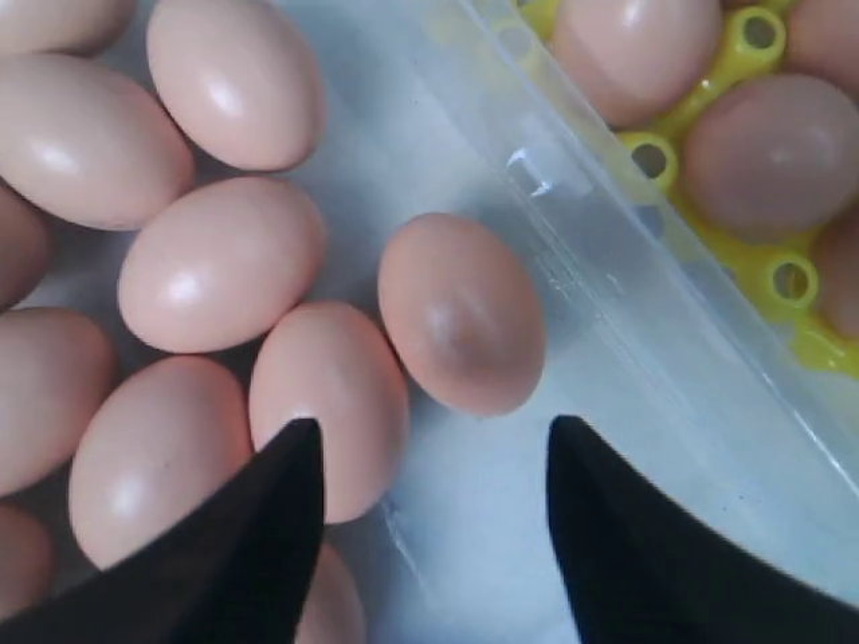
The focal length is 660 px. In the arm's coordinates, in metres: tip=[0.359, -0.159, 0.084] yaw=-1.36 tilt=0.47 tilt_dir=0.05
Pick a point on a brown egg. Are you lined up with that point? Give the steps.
Brown egg: at (326, 368)
Where the gripper would land: (417, 434)
Error right in the image ≈ -0.023 m
Error up in the image ≈ 0.017 m
Image right, in the arm's axes = (cos(yaw), sin(yaw)) = (cos(-1.36), sin(-1.36)) = (0.209, -0.978)
Image up, in the arm's axes = (-sin(yaw), cos(yaw)) = (0.978, 0.209)
Move = error right × image right + error up × image up = -0.023 × (0.209, -0.978) + 0.017 × (0.978, 0.209) = (0.012, 0.026) m
Goal = tip + move = (0.359, -0.159) + (0.012, 0.026) = (0.371, -0.133) m
Distance to move = √(0.012² + 0.026²) = 0.029 m
Lined up (within 0.02 m)? 0.029 ≥ 0.02, so no
